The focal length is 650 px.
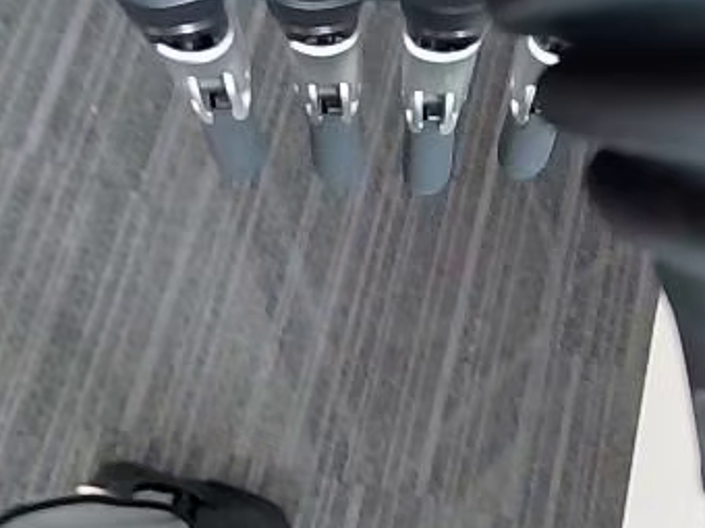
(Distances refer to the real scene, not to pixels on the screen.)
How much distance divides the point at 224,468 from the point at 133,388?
11.4 cm

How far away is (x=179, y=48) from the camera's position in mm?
137

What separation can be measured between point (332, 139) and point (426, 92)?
0.131 feet

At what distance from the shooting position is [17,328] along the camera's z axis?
0.61 meters

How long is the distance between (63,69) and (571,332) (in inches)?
23.74

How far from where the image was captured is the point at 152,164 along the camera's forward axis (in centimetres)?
66.2

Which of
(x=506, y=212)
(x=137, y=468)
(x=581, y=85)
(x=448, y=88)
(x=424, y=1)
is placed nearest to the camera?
(x=581, y=85)

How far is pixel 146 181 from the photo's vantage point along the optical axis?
0.66m

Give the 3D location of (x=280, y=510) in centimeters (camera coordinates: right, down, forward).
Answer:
(-7.0, 24.1, 62.6)

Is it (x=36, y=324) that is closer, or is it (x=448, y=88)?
(x=448, y=88)

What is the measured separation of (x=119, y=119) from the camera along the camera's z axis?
663 millimetres

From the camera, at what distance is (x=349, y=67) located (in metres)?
0.16

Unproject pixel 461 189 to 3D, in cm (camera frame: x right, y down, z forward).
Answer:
(12.6, -8.8, 74.3)

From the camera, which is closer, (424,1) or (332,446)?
(424,1)

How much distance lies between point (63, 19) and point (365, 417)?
1.599 feet

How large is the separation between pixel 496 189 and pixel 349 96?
611 mm

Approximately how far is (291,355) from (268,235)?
0.414 feet

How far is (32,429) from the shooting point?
59.6cm

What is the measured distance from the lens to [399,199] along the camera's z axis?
2.366 ft

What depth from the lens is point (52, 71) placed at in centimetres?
65.6

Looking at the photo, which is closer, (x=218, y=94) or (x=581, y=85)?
(x=581, y=85)

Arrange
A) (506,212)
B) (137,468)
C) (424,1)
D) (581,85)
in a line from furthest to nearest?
1. (506,212)
2. (137,468)
3. (424,1)
4. (581,85)

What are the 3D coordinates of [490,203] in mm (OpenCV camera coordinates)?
(162, -72, 749)
